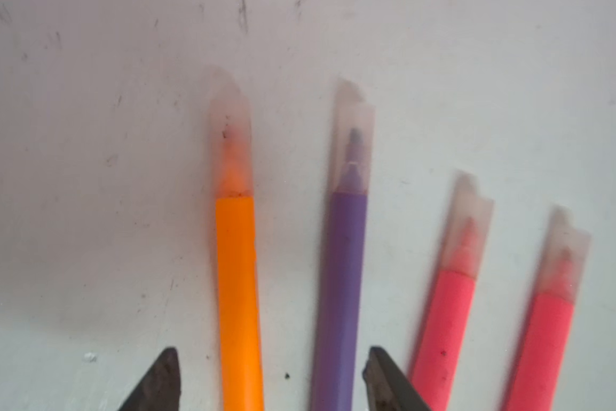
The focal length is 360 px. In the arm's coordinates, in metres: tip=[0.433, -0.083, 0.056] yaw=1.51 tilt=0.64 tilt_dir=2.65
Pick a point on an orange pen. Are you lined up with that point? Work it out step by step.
Orange pen: pixel (240, 340)
Where the gripper would land, going straight down: (239, 330)
Gap right in the image: about 0.000 m
Gap up in the image: about -0.004 m
Image right, in the arm's axes = (cos(yaw), sin(yaw)) = (cos(1.51), sin(1.51)) = (0.061, 0.998)
Image up, in the arm's axes = (-sin(yaw), cos(yaw)) = (-0.998, 0.061)
Move = gap right * image right + gap up * image up = 0.000 * (0.061, 0.998) + (-0.004) * (-0.998, 0.061) = (0.004, 0.000) m
New position = tip + move = (0.433, -0.083) + (0.004, 0.000) = (0.437, -0.083) m
Length of the move = sqrt(0.004^2 + 0.000^2) = 0.004 m
Lined up (within 0.02 m)? 0.004 < 0.02, so yes
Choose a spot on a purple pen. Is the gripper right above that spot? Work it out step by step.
Purple pen: pixel (339, 324)
Where the gripper would land, going straight down: (239, 330)
Gap right in the image: about 0.039 m
Gap up in the image: about -0.003 m
Image right, in the arm's axes = (cos(yaw), sin(yaw)) = (cos(1.51), sin(1.51)) = (0.061, 0.998)
Image up, in the arm's axes = (-sin(yaw), cos(yaw)) = (-0.998, 0.061)
Move = gap right * image right + gap up * image up = 0.039 * (0.061, 0.998) + (-0.003) * (-0.998, 0.061) = (0.005, 0.039) m
New position = tip + move = (0.433, -0.083) + (0.005, 0.039) = (0.438, -0.044) m
Length of the move = sqrt(0.005^2 + 0.039^2) = 0.039 m
Lined up (within 0.02 m)? 0.039 >= 0.02, so no
